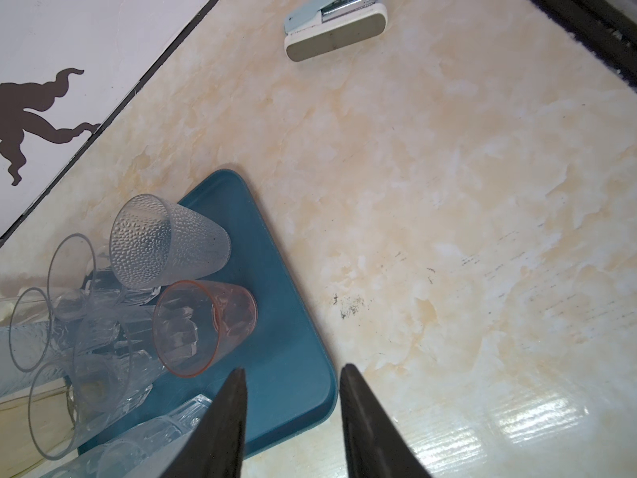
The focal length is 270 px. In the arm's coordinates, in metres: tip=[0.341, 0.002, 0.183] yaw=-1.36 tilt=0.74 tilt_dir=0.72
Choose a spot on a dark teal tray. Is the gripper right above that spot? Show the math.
Dark teal tray: pixel (283, 357)
Where the gripper would land: (369, 320)
Error right in the image: about -0.088 m
Error up in the image: about -0.039 m
Image right, in the arm's axes = (cos(yaw), sin(yaw)) = (cos(-1.36), sin(-1.36)) = (0.209, -0.978)
Image up, in the arm's axes = (-sin(yaw), cos(yaw)) = (0.978, 0.209)
Move = error right * image right + error up * image up = -0.088 * (0.209, -0.978) + (-0.039) * (0.978, 0.209) = (-0.057, 0.078) m
New position = tip + move = (0.341, 0.002) + (-0.057, 0.078) = (0.284, 0.080) m
Length of the move = sqrt((-0.057)^2 + 0.078^2) = 0.097 m
Lined up (within 0.02 m)? 0.097 >= 0.02, so no
